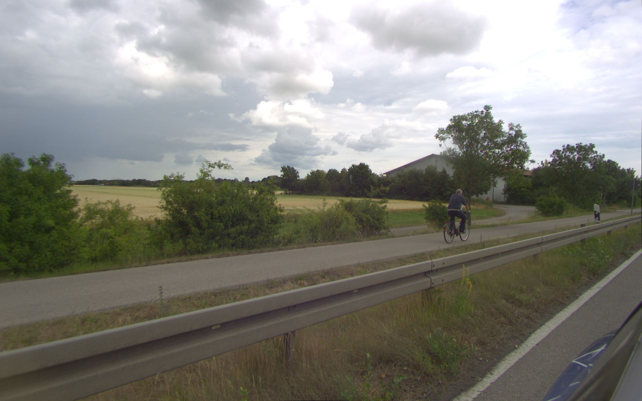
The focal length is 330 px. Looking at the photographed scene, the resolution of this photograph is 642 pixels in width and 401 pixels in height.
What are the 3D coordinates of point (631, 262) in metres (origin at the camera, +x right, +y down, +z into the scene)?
(7.34, 1.48, 7.74)

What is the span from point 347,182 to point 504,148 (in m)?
55.9

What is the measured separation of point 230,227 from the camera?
9.47 m

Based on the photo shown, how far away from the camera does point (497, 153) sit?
59.3 feet

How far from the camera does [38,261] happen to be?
6.59m

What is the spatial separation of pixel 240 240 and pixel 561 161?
50.3 metres

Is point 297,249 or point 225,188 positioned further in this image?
point 225,188

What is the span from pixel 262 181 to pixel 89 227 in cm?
476

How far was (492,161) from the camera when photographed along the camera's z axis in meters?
17.7

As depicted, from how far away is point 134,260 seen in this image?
7.86 metres

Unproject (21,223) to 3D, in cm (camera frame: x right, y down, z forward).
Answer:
(-561, 50, 631)

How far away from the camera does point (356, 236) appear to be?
466 inches

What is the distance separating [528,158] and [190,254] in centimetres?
1844

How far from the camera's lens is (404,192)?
66.4 m

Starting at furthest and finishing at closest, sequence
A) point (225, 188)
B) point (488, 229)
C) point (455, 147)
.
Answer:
point (455, 147) → point (488, 229) → point (225, 188)

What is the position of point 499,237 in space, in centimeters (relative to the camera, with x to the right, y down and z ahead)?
(684, 146, 1244)

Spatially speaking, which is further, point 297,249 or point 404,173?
point 404,173

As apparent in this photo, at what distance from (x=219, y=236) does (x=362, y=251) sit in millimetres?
3899

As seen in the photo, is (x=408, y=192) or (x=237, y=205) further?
(x=408, y=192)

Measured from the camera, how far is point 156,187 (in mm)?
9544

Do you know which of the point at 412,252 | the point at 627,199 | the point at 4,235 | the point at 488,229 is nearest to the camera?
the point at 4,235

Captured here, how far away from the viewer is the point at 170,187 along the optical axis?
30.6 ft

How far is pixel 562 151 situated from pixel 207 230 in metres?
50.3
